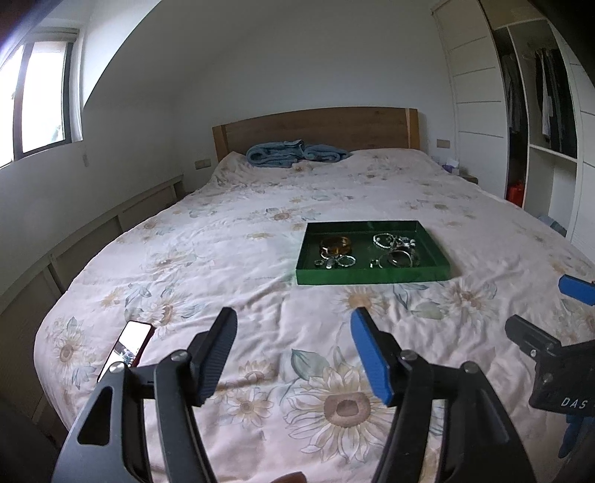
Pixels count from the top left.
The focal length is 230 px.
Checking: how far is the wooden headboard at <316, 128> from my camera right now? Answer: 174.8 cm
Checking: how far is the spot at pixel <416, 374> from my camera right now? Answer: 6.2 cm
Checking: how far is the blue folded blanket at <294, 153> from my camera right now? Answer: 156.1 cm
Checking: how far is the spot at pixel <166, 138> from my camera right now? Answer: 170.8 cm
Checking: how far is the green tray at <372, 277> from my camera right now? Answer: 39.3 cm
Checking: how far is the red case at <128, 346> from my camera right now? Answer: 31.1 cm
